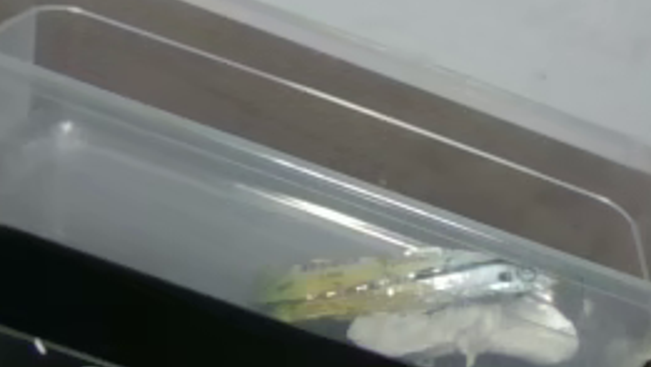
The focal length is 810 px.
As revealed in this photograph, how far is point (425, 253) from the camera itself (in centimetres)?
28.3

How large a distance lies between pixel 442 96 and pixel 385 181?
5.4cm

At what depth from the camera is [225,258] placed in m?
0.305

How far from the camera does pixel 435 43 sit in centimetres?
59.2

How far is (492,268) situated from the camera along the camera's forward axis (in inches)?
11.01

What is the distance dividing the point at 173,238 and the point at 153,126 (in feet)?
0.160

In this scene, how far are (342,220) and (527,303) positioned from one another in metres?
0.074

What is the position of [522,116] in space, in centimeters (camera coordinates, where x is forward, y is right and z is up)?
(37.7, 9.4, 3.2)

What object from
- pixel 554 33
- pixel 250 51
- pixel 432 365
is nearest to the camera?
pixel 432 365

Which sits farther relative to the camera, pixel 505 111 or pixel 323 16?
pixel 323 16

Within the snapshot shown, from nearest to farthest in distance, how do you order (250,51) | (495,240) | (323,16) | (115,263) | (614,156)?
(495,240), (115,263), (614,156), (250,51), (323,16)

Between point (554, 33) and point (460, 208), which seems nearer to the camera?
point (460, 208)

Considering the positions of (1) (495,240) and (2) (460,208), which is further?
(2) (460,208)

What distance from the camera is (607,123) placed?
58.6 cm

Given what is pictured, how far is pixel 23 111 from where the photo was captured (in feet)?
0.954

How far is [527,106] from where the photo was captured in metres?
0.378

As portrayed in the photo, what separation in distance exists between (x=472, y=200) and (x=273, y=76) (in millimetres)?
116

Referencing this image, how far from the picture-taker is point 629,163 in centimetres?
36.1

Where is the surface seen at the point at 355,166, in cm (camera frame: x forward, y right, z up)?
(40.9, 1.6, 0.9)

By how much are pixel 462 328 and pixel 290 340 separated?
6.5 cm

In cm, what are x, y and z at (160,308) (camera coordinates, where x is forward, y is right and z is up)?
(29.7, -5.8, -4.5)

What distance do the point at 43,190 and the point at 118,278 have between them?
4.7 cm

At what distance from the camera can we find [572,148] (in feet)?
1.224
